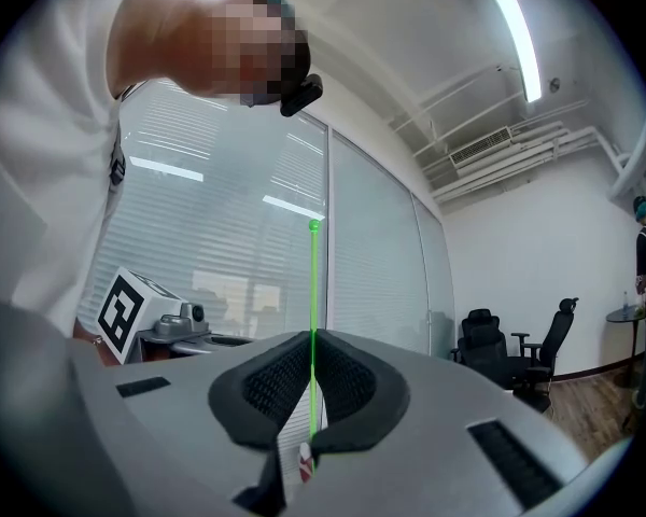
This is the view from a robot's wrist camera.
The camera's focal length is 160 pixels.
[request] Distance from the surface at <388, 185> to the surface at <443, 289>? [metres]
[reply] 1.26 m
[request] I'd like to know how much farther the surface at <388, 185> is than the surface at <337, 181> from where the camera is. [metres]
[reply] 0.39 m
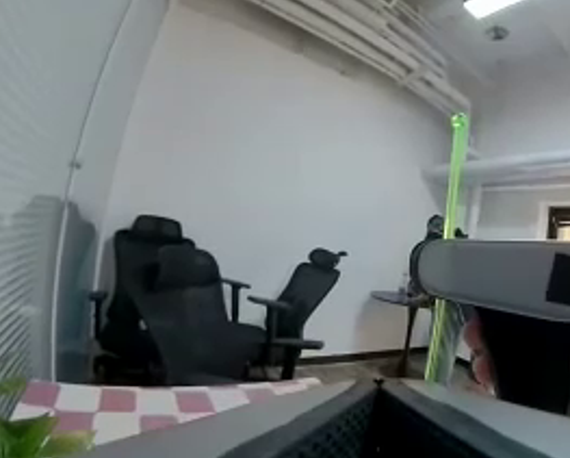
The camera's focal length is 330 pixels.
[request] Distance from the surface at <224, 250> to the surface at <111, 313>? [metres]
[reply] 0.83 m
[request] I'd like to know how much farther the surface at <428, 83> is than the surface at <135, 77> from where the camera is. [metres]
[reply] 1.02 m
